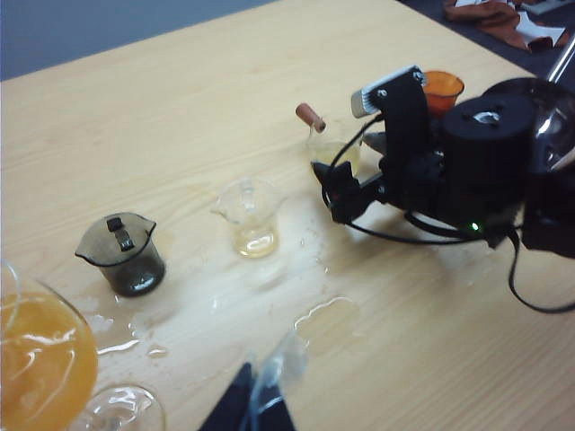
If the gripper moves 170 mm in the direction it points, is it still short of the wet patches at column 319, row 314, or not? Answer in JSON.
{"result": true}
How far do I shift left or right to line up with the wet patches at column 319, row 314, in mm? A rough figure will do. Answer in JSON. Use signs: + is right.
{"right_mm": 29}
